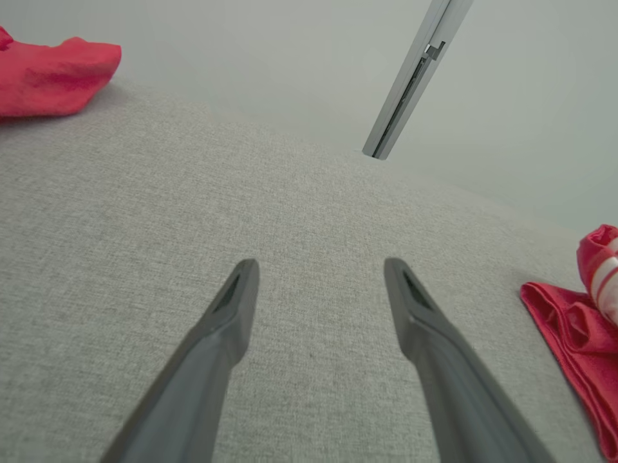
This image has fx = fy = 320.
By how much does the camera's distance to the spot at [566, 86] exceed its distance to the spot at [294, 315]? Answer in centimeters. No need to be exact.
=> 47
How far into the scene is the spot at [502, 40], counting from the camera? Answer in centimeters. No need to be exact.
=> 60
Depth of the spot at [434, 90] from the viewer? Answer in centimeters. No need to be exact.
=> 67
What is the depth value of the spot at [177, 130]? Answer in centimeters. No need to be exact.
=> 29
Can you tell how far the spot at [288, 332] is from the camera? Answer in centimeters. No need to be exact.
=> 16
